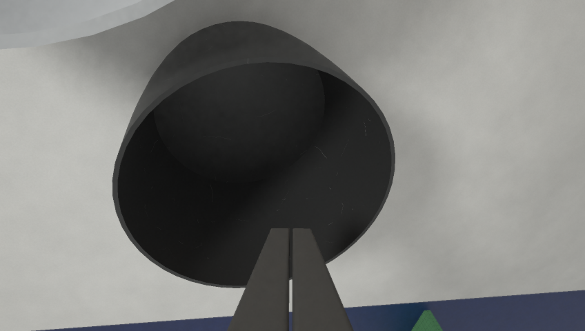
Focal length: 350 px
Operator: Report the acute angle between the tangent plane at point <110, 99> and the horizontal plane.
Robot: 0 degrees
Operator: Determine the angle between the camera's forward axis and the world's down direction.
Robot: 36 degrees
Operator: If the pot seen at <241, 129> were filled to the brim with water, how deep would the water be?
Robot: 3.1 inches
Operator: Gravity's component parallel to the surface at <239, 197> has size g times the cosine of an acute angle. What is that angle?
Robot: 6 degrees
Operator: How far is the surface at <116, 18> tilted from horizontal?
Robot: 0 degrees
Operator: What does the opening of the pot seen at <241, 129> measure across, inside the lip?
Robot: 4.2 inches
